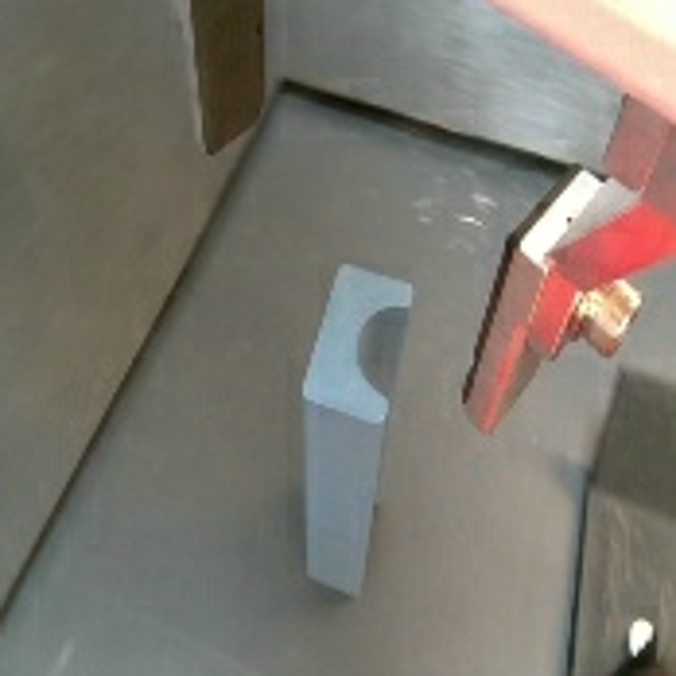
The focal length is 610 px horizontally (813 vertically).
1. Is the spot at (x=472, y=530) at less than 40 centimeters from the camera?
Options: No | Yes
Yes
2. How far is the spot at (x=137, y=67) from me, looking through this camera?
Options: 59 centimeters | 30 centimeters
30 centimeters
3. What's the depth of the spot at (x=21, y=176) in this frame?
Options: 113 centimeters | 12 centimeters | 25 centimeters | 53 centimeters
25 centimeters
4. What's the spatial distance between the spot at (x=371, y=475) and the spot at (x=588, y=13)?
Options: 46 centimeters | 24 centimeters | 13 centimeters
13 centimeters
5. So how far away from us is the spot at (x=588, y=13) in this picture?
Options: 4 centimeters | 12 centimeters | 2 centimeters | 7 centimeters
7 centimeters
